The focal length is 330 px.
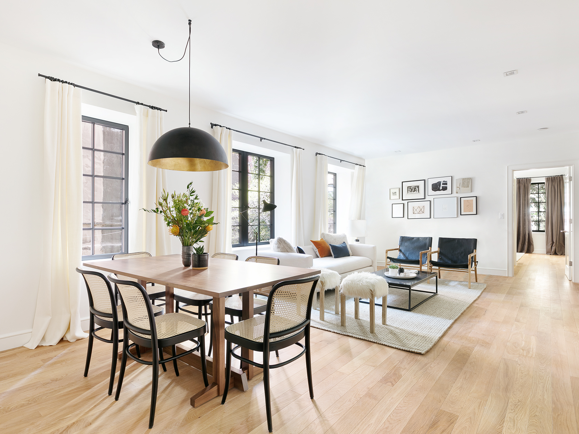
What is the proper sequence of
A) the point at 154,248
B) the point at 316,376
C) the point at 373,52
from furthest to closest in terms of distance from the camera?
the point at 154,248, the point at 373,52, the point at 316,376

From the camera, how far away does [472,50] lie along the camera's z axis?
117 inches

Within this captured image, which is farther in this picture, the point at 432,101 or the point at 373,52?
the point at 432,101

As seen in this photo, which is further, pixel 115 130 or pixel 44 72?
pixel 115 130

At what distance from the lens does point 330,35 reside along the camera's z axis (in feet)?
8.89

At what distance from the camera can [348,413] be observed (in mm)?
1990

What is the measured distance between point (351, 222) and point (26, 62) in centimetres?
563

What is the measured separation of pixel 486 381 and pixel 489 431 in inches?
24.7

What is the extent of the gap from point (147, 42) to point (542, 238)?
478 inches

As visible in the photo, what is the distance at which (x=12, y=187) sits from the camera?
114 inches

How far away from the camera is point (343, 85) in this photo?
12.2ft

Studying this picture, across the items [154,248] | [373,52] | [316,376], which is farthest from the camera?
[154,248]

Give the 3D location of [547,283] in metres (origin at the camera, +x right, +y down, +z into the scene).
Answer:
(4.44, 1.15, 5.88)

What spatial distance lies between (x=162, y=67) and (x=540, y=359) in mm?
4266

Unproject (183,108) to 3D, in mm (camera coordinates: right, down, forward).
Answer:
(-1351, -1386, 4190)

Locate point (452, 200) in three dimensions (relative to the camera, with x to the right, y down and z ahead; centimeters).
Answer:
(341, -34, 709)

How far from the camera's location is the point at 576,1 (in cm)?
233

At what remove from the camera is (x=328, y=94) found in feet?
13.0

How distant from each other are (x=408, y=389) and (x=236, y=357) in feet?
4.03

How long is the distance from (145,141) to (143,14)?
159cm

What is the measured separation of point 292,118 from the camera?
16.1 feet

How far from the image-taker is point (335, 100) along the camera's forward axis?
419 cm

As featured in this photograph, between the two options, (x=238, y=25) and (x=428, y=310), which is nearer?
(x=238, y=25)
